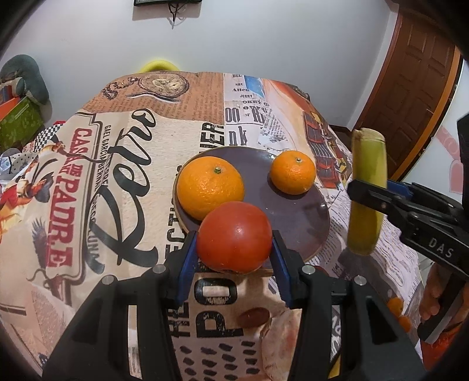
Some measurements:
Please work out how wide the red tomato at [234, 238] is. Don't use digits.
four centimetres
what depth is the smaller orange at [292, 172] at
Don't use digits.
twenty-two centimetres
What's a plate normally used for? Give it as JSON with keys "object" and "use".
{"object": "plate", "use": "holding or serving food"}
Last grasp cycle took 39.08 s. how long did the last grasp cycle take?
39.08 s
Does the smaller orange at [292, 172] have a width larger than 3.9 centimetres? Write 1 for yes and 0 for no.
1
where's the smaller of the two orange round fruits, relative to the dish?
It is on the dish, near its edge.
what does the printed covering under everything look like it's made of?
It looks like printed fabric.
